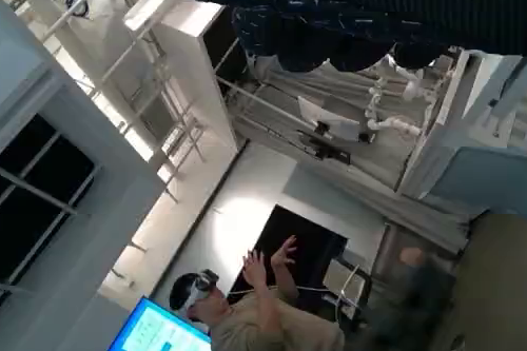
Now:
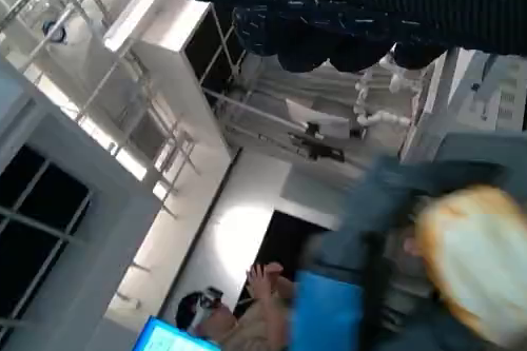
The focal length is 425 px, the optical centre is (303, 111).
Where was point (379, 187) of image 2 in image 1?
moved
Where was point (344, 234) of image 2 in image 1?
moved
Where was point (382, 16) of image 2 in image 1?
on the gripper
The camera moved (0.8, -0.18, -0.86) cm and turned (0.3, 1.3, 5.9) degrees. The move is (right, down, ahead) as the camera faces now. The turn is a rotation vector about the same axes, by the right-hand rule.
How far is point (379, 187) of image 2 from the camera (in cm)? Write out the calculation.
Match in image 1: it moved, so can't triangulate
Depth ~ 17.3 cm
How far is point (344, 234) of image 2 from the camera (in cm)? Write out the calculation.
Match in image 1: it moved, so can't triangulate
Depth ~ 17.5 cm
